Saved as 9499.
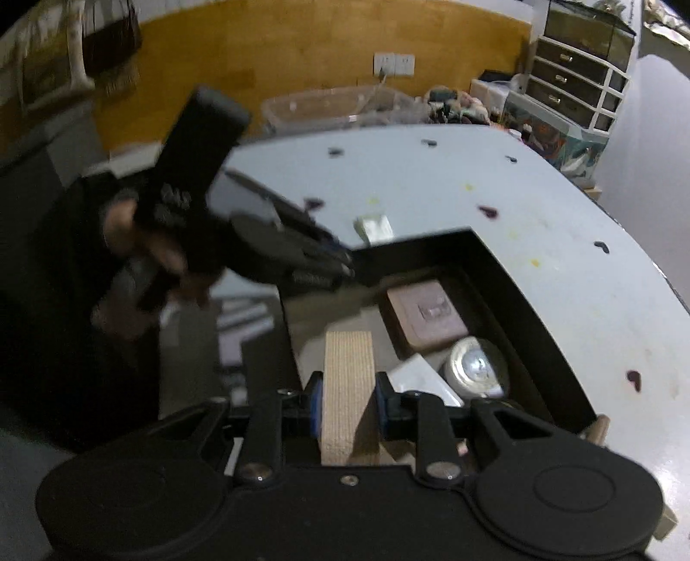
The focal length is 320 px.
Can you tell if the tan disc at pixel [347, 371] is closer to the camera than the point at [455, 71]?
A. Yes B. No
A. Yes
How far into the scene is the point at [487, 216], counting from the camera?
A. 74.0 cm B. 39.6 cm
B. 39.6 cm
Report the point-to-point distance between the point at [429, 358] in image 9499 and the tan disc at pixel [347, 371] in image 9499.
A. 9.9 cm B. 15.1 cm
B. 15.1 cm
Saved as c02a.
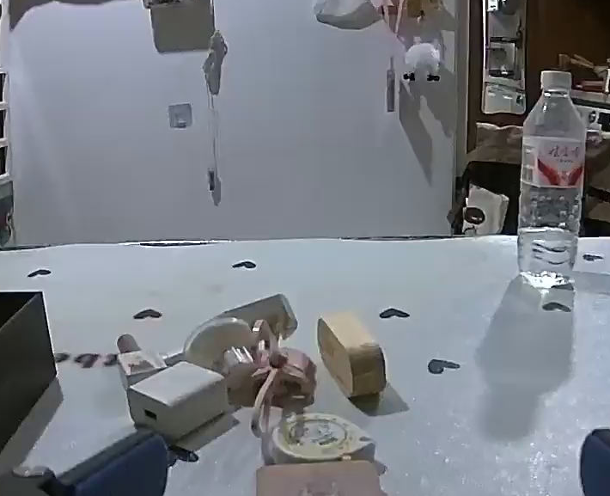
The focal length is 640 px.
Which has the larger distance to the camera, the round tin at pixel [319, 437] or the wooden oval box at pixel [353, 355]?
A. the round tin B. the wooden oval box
B. the wooden oval box
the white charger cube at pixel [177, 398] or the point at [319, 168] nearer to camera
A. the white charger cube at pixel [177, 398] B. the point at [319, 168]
A. the white charger cube at pixel [177, 398]
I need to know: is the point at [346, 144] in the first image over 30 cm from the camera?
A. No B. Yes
B. Yes
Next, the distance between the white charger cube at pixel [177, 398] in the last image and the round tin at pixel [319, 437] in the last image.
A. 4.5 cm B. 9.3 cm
B. 9.3 cm
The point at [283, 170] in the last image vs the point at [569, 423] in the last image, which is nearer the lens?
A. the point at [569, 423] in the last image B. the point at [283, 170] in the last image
A. the point at [569, 423] in the last image
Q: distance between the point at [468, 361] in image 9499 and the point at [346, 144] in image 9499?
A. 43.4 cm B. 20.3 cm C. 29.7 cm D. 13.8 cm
A. 43.4 cm
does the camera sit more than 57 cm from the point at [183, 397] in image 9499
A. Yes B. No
B. No
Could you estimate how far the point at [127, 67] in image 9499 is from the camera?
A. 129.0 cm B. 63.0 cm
B. 63.0 cm
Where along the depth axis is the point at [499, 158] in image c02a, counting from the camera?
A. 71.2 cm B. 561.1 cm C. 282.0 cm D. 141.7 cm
D. 141.7 cm
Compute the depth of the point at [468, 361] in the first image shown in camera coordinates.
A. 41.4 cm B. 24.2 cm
B. 24.2 cm
